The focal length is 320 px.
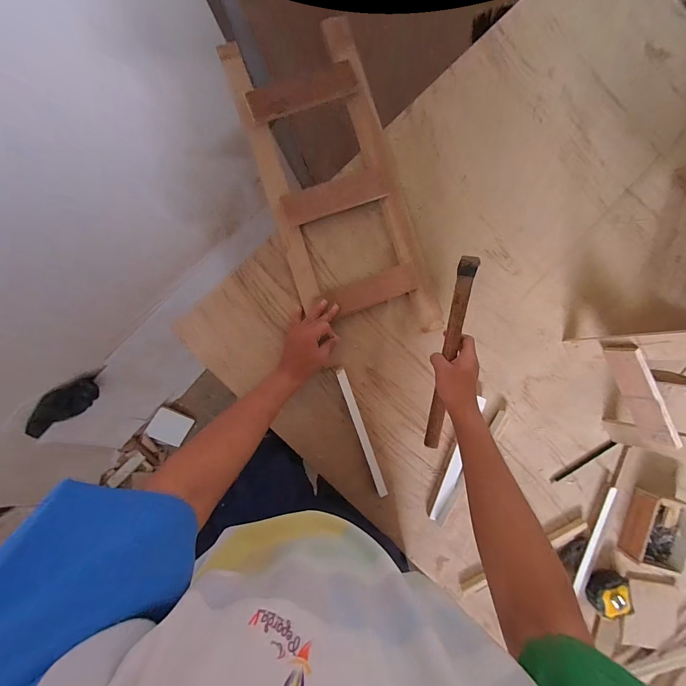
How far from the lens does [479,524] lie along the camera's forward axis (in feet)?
1.363

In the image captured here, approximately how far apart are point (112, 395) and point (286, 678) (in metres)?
1.143

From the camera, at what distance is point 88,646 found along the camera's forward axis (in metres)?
0.174

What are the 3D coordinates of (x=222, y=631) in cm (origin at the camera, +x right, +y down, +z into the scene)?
(-7.1, 17.0, 19.5)

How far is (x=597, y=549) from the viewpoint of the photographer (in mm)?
662

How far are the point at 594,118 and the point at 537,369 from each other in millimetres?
537

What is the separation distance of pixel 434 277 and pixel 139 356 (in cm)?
98.7

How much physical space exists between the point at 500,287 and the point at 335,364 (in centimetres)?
35.6

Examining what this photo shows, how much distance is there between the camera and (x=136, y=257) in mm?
981

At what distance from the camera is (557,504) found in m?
0.668

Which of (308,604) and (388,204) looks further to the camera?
(388,204)

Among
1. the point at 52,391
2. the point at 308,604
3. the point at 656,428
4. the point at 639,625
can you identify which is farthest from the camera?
the point at 52,391

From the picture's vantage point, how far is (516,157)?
2.126 ft

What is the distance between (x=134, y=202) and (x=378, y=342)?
34.56 inches

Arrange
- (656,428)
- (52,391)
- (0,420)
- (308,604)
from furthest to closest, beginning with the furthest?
(52,391), (0,420), (656,428), (308,604)

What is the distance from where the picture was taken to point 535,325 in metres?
0.648

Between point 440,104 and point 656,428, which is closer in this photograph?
point 656,428

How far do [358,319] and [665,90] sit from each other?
2.635 ft

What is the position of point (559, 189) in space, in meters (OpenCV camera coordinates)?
(0.439, -0.310, 0.646)

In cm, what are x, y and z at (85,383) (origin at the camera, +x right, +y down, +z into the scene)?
(-76.8, 12.0, 97.4)

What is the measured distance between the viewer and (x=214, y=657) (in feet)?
0.589

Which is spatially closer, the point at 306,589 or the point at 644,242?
the point at 306,589

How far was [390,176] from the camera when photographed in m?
0.608
